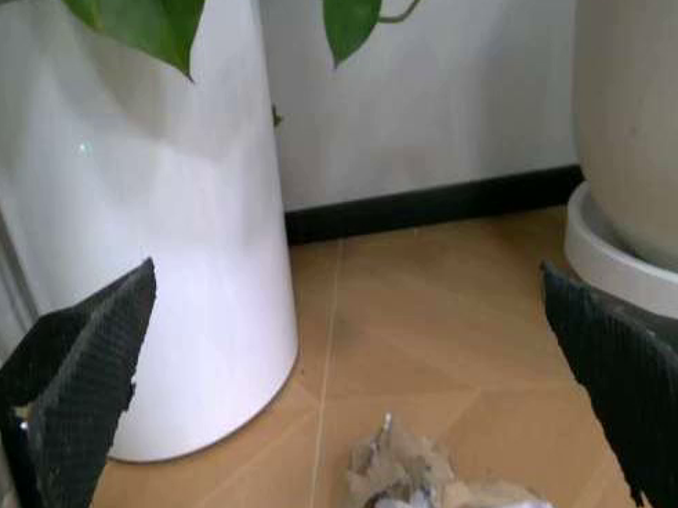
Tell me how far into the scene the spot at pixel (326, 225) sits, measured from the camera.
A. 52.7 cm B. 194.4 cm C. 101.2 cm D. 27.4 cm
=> C
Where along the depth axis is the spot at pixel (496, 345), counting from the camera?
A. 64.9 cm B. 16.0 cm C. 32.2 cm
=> A
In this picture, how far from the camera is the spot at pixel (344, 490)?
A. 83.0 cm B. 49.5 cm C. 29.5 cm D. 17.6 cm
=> B
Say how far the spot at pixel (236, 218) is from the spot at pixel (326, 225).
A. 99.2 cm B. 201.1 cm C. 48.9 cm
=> C
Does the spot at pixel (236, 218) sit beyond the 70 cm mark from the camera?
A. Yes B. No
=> B
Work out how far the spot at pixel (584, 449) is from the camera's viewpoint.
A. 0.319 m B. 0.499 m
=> B
